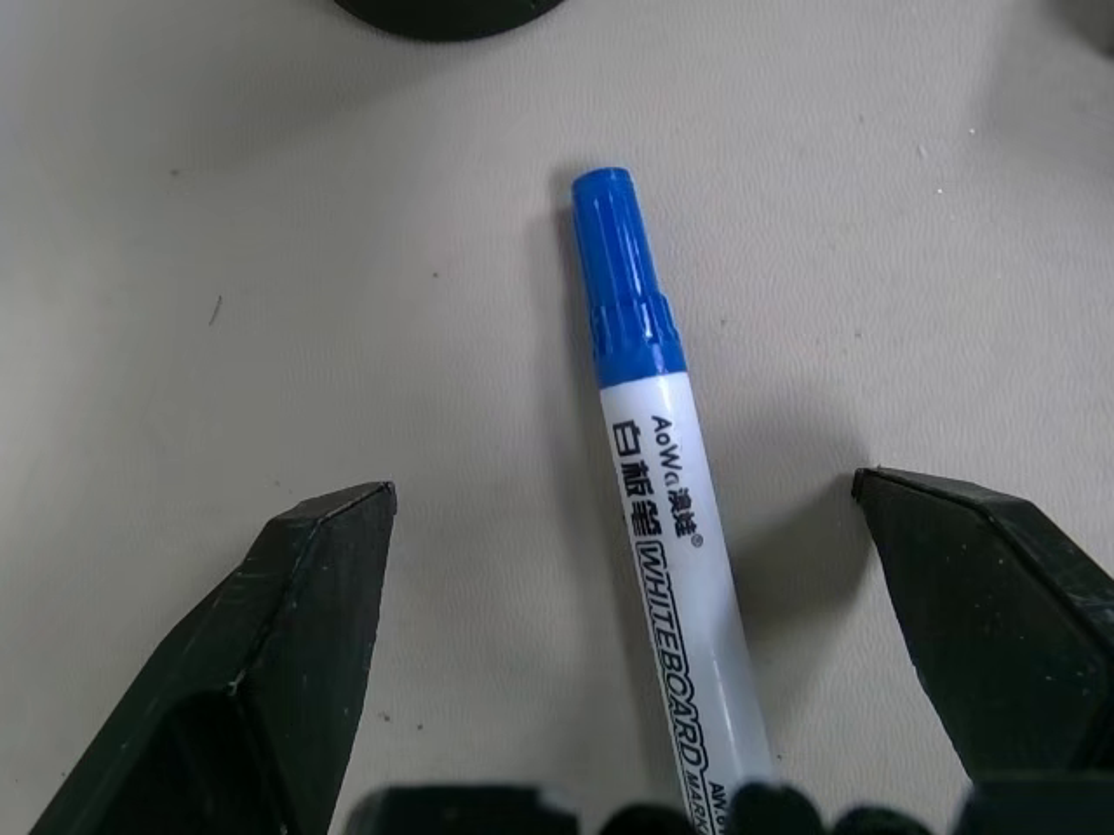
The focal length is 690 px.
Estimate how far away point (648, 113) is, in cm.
11.6
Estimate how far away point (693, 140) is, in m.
0.12
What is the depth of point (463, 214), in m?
0.12
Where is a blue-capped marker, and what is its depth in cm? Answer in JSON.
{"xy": [702, 656], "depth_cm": 9.5}
